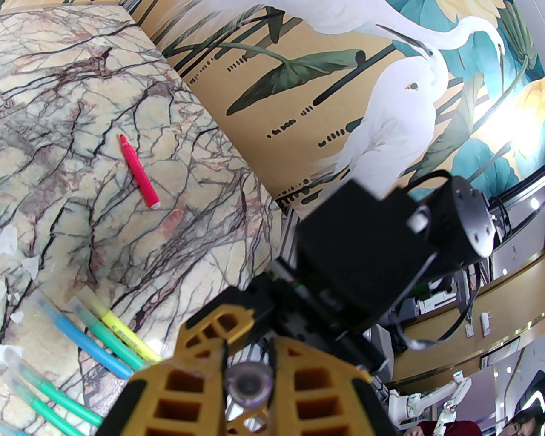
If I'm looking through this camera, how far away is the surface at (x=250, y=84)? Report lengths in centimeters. The depth is 62.1 cm.
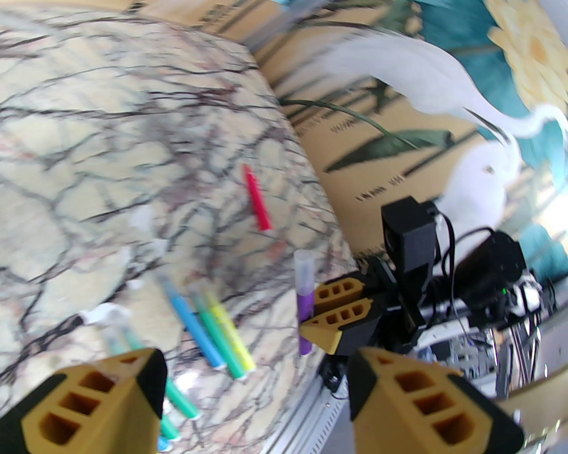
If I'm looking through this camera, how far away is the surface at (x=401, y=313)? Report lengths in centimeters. The depth is 22.5 cm.
